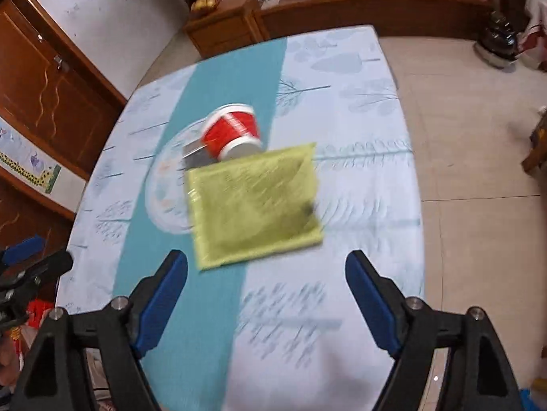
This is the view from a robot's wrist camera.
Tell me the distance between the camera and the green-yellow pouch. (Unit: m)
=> 0.238 m
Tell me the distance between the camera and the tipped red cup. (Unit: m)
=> 0.281 m
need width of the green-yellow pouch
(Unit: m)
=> 0.107 m
